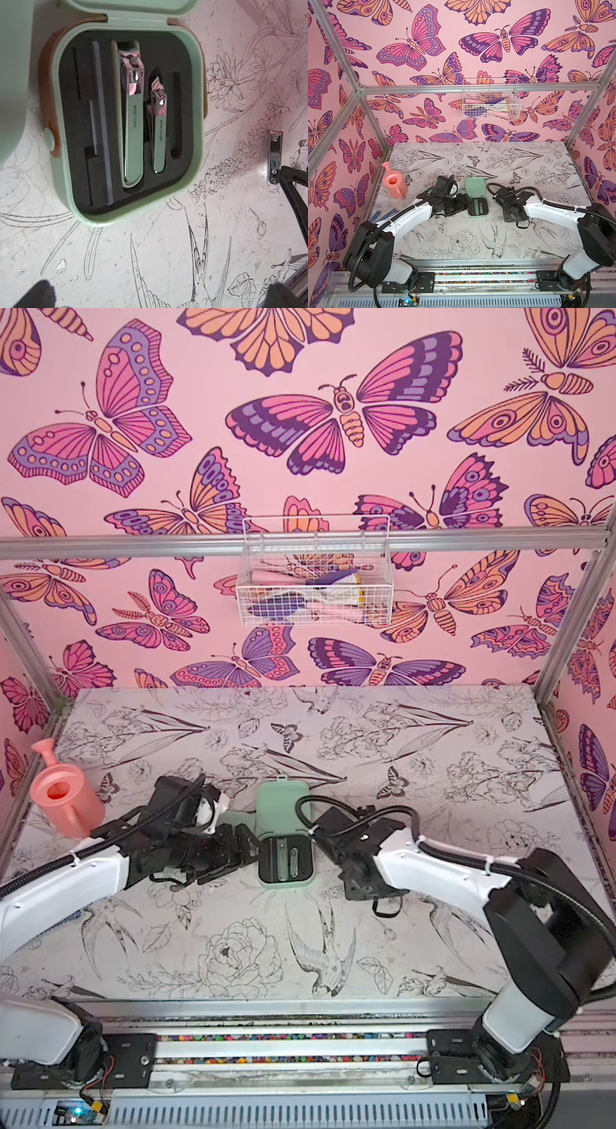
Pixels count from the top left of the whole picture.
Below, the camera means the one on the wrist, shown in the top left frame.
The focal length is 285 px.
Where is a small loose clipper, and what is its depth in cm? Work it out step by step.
Location: (275, 151)
Opposite edges: (274, 184), (275, 131)
Size in the image = √((275 − 274)² + (184 − 131)²) = 53 px
Real size ≈ 5.6 cm
Distance = focal length × real size ÷ size in the image = 285 × 5.6 ÷ 53 = 30.1 cm
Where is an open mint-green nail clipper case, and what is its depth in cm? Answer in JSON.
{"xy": [130, 126], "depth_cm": 17.3}
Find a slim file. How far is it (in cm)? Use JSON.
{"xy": [100, 116], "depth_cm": 16.1}
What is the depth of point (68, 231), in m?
0.17
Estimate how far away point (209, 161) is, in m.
0.25
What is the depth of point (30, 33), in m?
0.12
